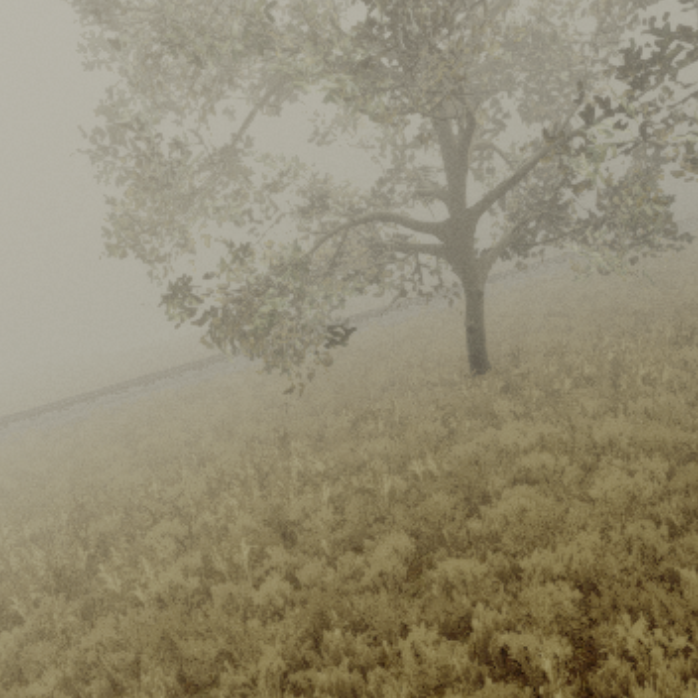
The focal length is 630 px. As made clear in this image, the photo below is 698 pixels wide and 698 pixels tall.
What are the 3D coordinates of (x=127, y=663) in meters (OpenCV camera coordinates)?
(-2.34, 3.34, 6.33)

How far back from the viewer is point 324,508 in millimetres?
8313

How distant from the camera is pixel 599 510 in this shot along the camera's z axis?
23.1 feet

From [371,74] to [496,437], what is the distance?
611 centimetres

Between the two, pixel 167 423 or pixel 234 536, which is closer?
pixel 234 536

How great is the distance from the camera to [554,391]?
12.6m

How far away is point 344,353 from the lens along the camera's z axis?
22013 mm

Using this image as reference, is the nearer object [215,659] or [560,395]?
[215,659]

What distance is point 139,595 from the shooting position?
719cm

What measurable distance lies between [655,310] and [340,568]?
537 inches

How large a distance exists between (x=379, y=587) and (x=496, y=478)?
8.40 ft

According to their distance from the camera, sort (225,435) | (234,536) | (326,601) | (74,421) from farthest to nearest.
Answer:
(74,421) > (225,435) > (234,536) > (326,601)

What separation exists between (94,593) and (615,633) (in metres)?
6.23

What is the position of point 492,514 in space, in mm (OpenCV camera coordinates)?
(1762, 2064, 7664)

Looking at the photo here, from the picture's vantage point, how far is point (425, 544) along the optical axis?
7.66 m

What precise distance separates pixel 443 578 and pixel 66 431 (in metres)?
17.2

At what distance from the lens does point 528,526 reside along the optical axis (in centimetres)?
649

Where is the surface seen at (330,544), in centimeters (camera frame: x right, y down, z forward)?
(-24, 244, 761)

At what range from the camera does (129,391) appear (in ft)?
79.7

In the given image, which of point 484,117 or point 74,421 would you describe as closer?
point 484,117

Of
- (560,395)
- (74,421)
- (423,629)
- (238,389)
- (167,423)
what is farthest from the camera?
(74,421)

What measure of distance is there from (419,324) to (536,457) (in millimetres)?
17033
